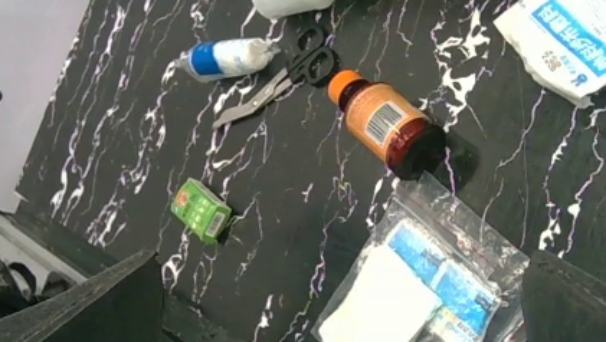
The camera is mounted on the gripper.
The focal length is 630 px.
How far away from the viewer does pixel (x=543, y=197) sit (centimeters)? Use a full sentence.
The depth of pixel (x=543, y=197) is 37.7 cm.
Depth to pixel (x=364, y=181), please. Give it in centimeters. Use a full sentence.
The depth of pixel (x=364, y=181) is 47.4 cm.
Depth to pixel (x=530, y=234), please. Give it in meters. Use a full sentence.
The estimated depth of pixel (x=530, y=234) from the camera is 0.376 m.
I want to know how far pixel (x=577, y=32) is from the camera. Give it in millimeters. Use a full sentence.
From the lens, pixel (x=577, y=32) is about 374 mm away.
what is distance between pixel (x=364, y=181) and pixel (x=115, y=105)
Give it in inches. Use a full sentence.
The real-world distance between pixel (x=364, y=181) and pixel (x=115, y=105) is approximately 15.3 in.
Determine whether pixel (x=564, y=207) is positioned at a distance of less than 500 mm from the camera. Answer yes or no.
Yes.
